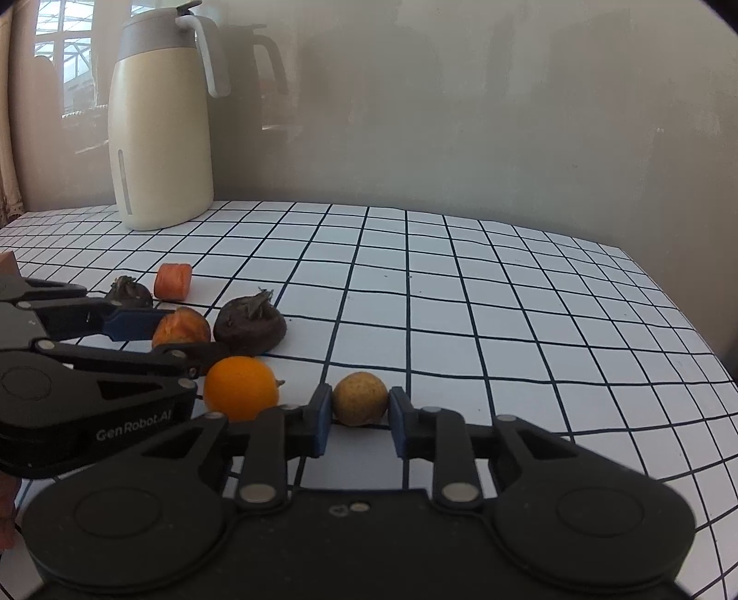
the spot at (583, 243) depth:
39.9 cm
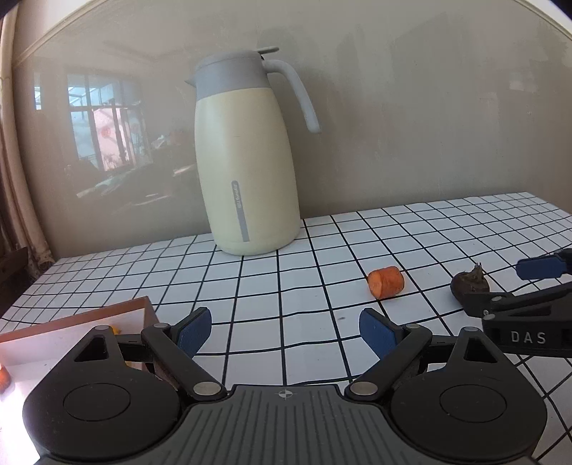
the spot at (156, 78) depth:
36.5 cm
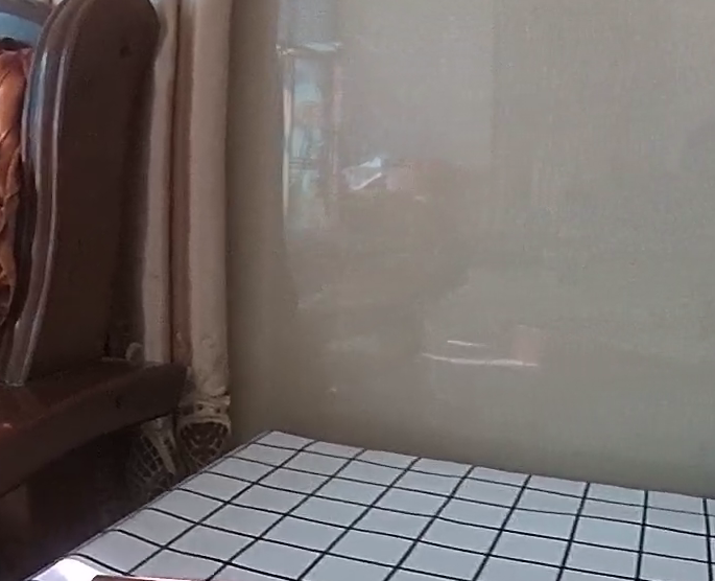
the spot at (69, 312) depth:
61.2 cm
